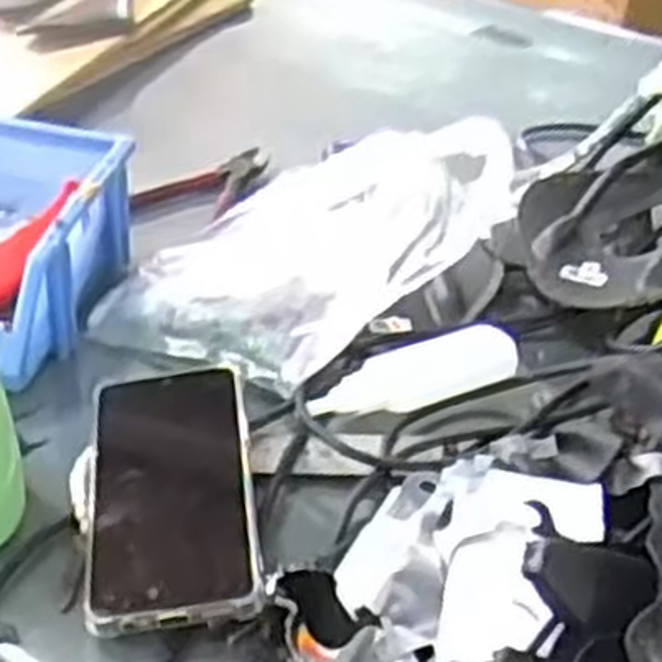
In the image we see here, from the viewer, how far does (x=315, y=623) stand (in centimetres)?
50.0

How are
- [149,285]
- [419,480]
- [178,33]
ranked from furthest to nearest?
1. [178,33]
2. [149,285]
3. [419,480]

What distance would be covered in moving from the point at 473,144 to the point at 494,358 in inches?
4.46

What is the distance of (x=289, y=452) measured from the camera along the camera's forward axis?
592 mm

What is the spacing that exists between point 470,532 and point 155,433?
0.157 m

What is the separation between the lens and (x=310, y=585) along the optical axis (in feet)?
1.651

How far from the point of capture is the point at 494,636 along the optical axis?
1.623ft

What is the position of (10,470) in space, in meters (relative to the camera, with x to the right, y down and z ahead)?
(-0.150, 0.065, 0.540)

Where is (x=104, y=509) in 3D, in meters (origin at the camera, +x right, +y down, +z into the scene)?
(-0.105, 0.083, 0.538)

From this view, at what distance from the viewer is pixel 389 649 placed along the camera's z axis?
490 mm

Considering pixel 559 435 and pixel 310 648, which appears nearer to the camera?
pixel 310 648

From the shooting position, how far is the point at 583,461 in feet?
1.902

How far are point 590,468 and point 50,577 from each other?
0.260 metres

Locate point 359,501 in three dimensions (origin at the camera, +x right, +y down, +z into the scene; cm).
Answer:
(1.4, 8.4, 58.1)

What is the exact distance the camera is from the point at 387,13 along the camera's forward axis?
111.2cm

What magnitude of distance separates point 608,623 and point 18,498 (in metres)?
0.271

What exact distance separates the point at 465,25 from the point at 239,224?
490mm

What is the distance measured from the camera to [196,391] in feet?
1.977

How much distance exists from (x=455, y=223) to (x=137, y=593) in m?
0.242

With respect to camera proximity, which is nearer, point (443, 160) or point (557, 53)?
point (443, 160)

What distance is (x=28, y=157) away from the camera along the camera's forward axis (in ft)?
2.454

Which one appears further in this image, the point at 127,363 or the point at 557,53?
the point at 557,53

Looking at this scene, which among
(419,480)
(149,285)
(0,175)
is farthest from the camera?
(0,175)
